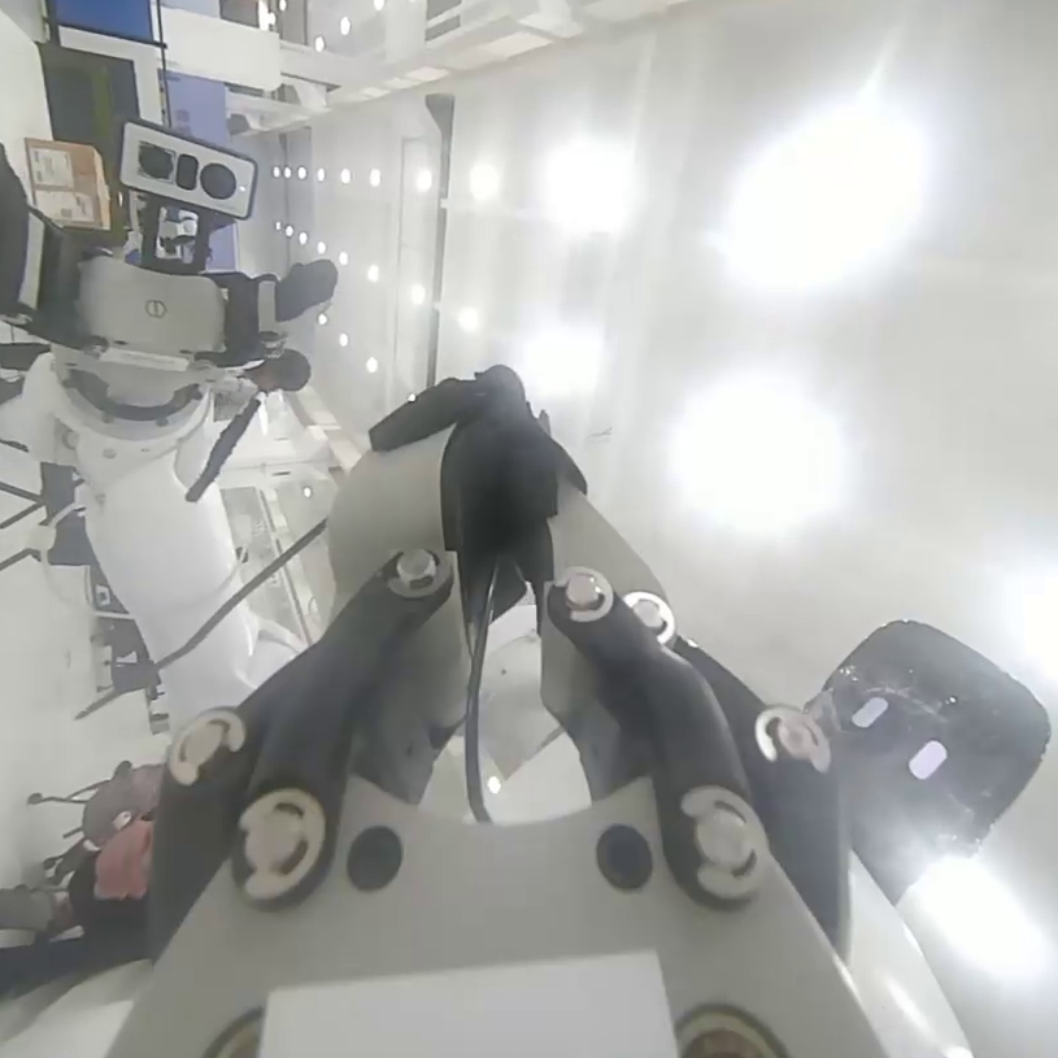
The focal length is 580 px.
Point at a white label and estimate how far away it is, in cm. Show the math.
Position in the image: (566, 1046)
Opposite edges: (262, 1044), (675, 1044)
Size in pixels = 675 − 262 = 413 px
Real size ≈ 3.3 cm
Distance from the camera = focal length × real size / size in pixels = 580 × 3.3 / 413 = 4.6 cm
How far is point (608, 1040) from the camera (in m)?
0.046
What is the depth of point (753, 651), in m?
4.065
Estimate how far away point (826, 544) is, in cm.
367.5
